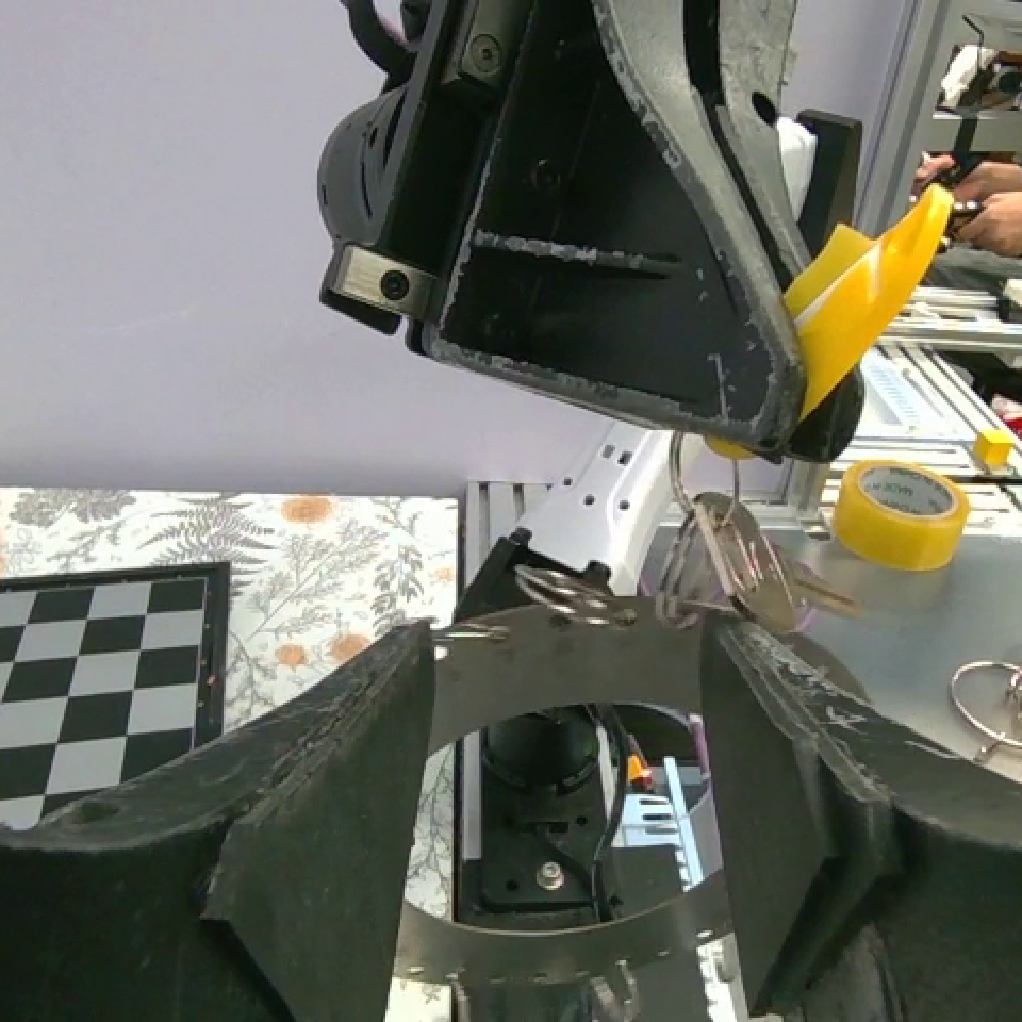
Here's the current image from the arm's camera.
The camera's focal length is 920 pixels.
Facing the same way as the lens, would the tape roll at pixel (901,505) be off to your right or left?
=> right
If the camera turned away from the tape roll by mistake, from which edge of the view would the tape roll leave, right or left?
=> right
